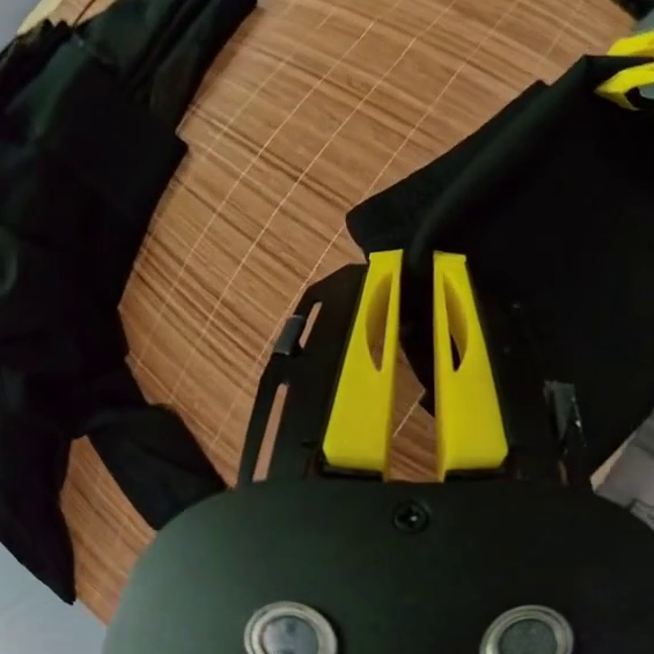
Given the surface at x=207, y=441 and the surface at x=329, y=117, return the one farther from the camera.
surface at x=207, y=441

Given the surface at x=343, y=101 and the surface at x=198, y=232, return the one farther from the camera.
surface at x=198, y=232

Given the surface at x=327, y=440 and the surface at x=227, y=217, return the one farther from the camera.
surface at x=227, y=217

